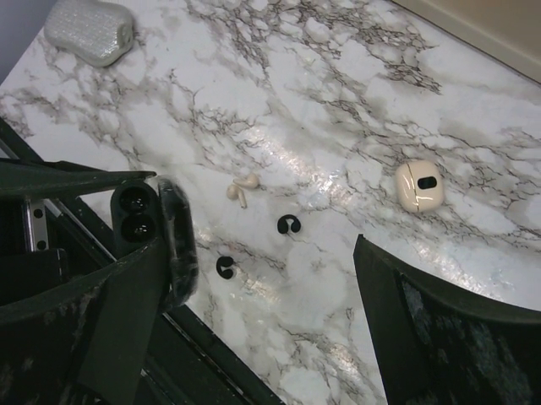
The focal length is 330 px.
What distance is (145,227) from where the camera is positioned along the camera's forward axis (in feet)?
0.529

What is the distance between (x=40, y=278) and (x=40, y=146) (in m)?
0.387

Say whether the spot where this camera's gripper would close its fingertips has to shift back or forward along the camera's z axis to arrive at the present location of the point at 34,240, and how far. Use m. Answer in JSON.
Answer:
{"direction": "forward", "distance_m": 0.053}

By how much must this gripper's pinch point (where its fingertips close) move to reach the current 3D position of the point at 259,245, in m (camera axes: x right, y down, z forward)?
(-0.010, 0.029, 0.244)

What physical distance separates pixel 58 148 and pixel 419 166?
1.606 feet

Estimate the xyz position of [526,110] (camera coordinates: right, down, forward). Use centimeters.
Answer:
(26.5, -9.9, 34.3)

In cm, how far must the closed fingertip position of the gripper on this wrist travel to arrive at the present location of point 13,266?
14.3

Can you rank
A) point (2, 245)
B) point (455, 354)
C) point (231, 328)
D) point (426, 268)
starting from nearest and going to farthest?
point (455, 354)
point (2, 245)
point (426, 268)
point (231, 328)

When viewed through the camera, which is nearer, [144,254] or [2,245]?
[144,254]

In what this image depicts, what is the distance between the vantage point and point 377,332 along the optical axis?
11.9 cm

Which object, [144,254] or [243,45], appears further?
[243,45]

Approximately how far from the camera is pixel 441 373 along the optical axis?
0.073m

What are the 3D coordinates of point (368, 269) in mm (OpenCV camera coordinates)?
(37, 26, 130)

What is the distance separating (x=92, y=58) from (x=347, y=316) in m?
0.488

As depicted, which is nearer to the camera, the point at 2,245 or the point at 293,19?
the point at 2,245

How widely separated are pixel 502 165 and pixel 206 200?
332 mm

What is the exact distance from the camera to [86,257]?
44.4 cm

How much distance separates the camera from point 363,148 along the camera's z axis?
378 mm

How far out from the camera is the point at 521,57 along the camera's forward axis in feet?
1.082

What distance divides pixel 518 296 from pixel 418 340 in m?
0.320

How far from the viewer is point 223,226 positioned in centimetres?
40.6

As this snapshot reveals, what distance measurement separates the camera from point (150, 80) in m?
0.459

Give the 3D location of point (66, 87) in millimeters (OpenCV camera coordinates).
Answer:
(-311, -176, 494)

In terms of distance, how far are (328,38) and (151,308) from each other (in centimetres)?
38.6

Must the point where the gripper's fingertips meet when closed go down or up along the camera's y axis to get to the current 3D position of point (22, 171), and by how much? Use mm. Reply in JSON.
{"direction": "up", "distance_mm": 35}

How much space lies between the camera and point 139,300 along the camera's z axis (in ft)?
0.389

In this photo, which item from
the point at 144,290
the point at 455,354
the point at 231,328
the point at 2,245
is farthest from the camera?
the point at 231,328
